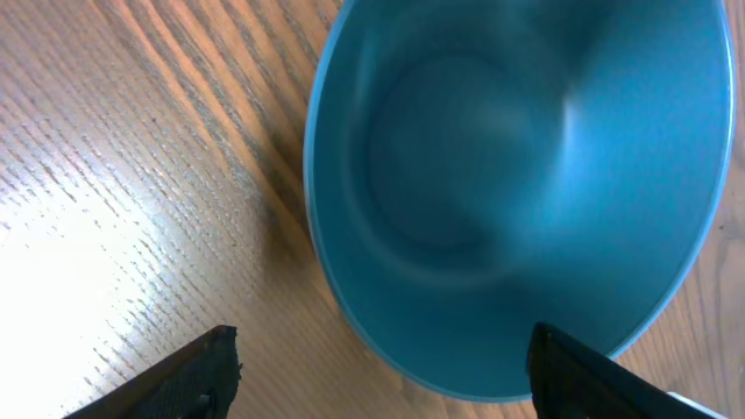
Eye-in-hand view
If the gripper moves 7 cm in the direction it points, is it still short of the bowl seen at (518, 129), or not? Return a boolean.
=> True
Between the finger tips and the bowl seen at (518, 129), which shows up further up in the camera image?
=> The bowl seen at (518, 129).
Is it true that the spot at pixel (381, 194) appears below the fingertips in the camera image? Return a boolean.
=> False.
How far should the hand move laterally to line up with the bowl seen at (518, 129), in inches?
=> Right: 2.8 in.
